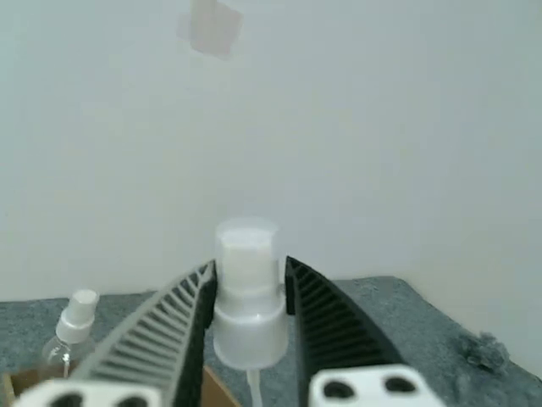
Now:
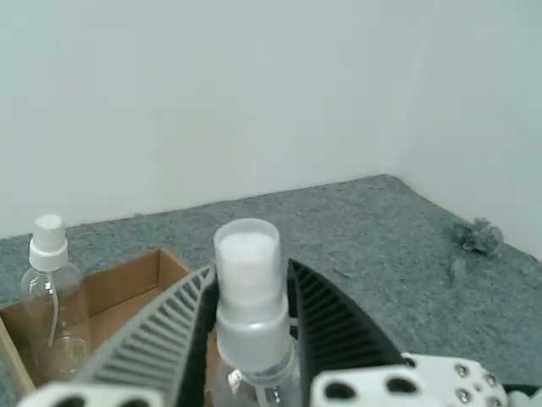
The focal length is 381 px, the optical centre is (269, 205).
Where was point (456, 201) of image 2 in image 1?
[461, 311]
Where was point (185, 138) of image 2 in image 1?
[206, 223]
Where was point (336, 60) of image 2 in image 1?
[351, 167]
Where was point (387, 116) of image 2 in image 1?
[396, 220]
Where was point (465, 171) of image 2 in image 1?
[470, 282]
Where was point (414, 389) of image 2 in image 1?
on the gripper
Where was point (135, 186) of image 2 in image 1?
[152, 263]
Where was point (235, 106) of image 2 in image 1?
[256, 198]
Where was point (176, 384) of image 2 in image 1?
on the gripper
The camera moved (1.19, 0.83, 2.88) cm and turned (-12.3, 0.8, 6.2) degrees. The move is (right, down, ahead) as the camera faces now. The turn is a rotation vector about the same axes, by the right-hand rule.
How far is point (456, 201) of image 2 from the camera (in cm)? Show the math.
Same point in image 1: (461, 311)
Lens distortion: small
Without the rotation = (461, 311) rotated by (12.3, -0.8, -6.2) degrees = (454, 206)
Parallax in y = 206 − 201 = 5 px, too small to triangulate
Depth by eye ≈ 72.2 cm
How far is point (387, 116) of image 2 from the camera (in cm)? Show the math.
Same point in image 1: (396, 220)
Lens distortion: small
Without the rotation = (396, 220) rotated by (12.3, -0.8, -6.2) degrees = (389, 124)
Parallax in y = 124 − 116 = 8 px, too small to triangulate
Depth by eye ≈ 75.2 cm
